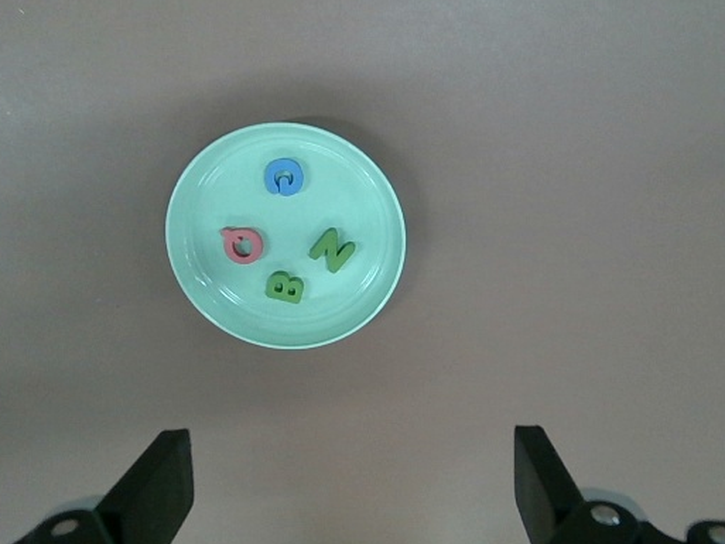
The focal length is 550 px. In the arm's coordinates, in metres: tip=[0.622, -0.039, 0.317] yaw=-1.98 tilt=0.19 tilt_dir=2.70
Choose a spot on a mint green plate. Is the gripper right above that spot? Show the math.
Mint green plate: at (346, 194)
Where the gripper would land: (374, 199)
Gap right in the picture ≈ -0.024 m
Gap up in the picture ≈ 0.004 m
Picture right, in the arm's axes = (cos(yaw), sin(yaw)) = (cos(-1.98), sin(-1.98)) = (-0.398, -0.917)
Picture up, in the arm's axes = (-sin(yaw), cos(yaw)) = (0.917, -0.398)
Move = gap right * picture right + gap up * picture up = -0.024 * (-0.398, -0.917) + 0.004 * (0.917, -0.398) = (0.013, 0.020) m
New position = tip + move = (0.622, -0.039) + (0.013, 0.020) = (0.635, -0.019) m
Distance to move = sqrt(0.013^2 + 0.020^2) = 0.024 m
Lined up (within 0.02 m)? 0.024 >= 0.02, so no
